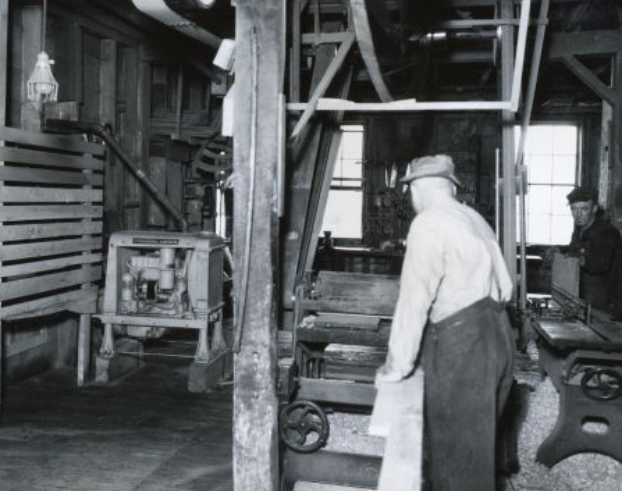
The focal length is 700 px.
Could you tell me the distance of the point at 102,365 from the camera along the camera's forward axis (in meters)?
7.16

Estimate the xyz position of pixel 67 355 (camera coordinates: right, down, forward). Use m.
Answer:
(-2.76, 1.25, 7.87)

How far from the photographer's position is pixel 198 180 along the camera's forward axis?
10547 millimetres

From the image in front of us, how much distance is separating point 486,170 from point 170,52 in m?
6.35

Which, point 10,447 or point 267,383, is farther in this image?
point 10,447

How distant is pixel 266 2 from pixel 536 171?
10739 mm

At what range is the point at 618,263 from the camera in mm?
7032

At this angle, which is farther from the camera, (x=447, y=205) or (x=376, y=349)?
(x=376, y=349)

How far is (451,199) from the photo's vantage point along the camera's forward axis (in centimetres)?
358

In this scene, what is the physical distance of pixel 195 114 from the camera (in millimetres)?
10494

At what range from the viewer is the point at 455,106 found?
383cm

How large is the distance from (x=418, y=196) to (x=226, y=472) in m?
2.55

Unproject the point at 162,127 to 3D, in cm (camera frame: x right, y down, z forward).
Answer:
(-213, -169, 1000)

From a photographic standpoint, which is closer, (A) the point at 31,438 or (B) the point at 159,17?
(B) the point at 159,17

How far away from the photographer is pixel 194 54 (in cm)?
972

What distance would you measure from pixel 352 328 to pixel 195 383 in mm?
2029

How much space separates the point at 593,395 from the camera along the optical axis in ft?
16.4

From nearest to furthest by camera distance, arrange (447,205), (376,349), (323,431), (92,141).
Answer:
(447,205) → (323,431) → (376,349) → (92,141)

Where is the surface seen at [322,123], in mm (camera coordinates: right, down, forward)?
(98, -1103, 6355)

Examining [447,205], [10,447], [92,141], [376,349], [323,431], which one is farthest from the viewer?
[92,141]

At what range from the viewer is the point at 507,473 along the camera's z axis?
16.4ft

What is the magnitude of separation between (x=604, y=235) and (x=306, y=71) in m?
3.56

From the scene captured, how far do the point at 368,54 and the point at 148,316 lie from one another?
4126mm
